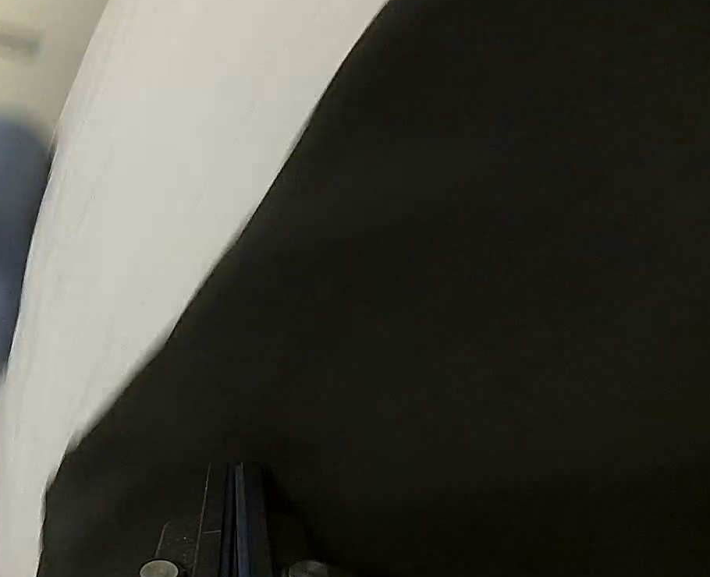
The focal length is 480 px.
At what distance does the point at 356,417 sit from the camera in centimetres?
10.9

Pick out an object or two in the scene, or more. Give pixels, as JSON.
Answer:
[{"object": "pants", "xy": [566, 239]}, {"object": "white bed", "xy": [175, 85]}]

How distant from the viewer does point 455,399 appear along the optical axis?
0.10 metres

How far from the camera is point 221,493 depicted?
0.335ft

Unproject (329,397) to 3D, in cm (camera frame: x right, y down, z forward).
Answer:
(-0.6, 2.6, 11.5)

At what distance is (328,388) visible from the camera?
0.379 ft

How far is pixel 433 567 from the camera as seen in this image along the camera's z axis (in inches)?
3.39

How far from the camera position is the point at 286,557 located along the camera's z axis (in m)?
0.08

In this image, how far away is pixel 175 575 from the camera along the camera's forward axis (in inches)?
2.73

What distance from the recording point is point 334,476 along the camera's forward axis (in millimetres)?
108
